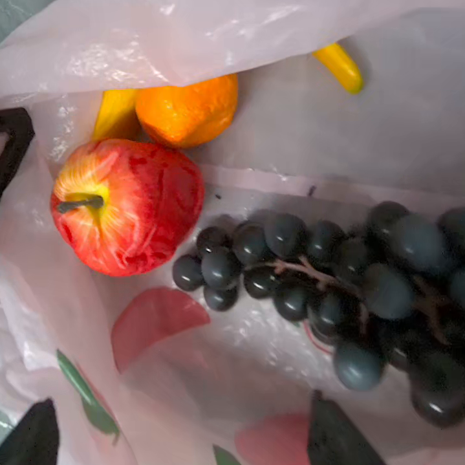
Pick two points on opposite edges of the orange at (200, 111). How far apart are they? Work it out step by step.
Real span ~ 4.8 cm
Endpoints: (140, 122), (236, 106)
Span in pixels = sqrt((236 - 140)**2 + (122 - 106)**2) = 97 px
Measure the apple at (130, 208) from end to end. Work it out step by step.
Real span ~ 6.8 cm
Endpoints: (54, 189), (194, 225)
Span in pixels = sqrt((194 - 54)**2 + (225 - 189)**2) = 145 px
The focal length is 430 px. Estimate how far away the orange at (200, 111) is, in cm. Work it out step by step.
Distance = focal length * real span / span in pixels = 430 * 4.8 / 97 = 21.3 cm
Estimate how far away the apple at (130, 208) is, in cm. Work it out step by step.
Distance = focal length * real span / span in pixels = 430 * 6.8 / 145 = 20.2 cm
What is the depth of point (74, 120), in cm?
21.2
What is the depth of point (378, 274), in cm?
15.5
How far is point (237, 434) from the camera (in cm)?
19.8
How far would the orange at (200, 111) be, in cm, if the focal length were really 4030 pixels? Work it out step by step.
Distance = focal length * real span / span in pixels = 4030 * 4.8 / 97 = 199.4 cm
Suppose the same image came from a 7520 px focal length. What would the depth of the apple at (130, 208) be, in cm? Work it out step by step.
Distance = focal length * real span / span in pixels = 7520 * 6.8 / 145 = 352.7 cm
